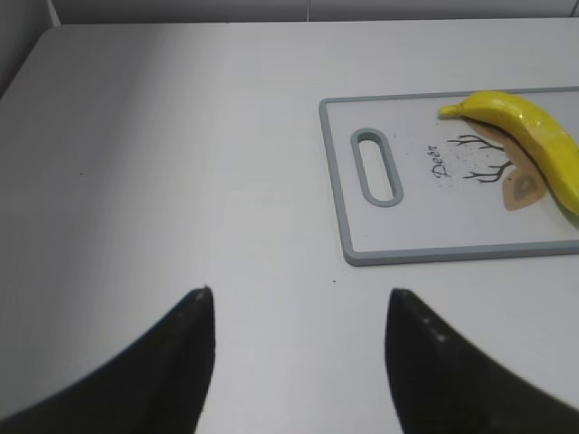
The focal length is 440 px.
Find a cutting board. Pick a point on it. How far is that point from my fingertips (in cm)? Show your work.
Where the fingertips would meet: at (299, 324), depth: about 12.0 cm
Cutting board: at (429, 189), depth: about 43.9 cm
Forward = object depth - fingertip depth = 43.9 - 12.0 = 31.9 cm
Right of the fingertips: about 13.4 cm
Down from the fingertips: about -4.7 cm
Distance = sqrt(forward^2 + right^2 + down^2) = sqrt(31.9^2 + 13.4^2 + (-4.7)^2) = 34.9 cm
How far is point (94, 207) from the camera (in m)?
0.43
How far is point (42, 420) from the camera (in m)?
0.06
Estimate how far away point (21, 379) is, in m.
0.33
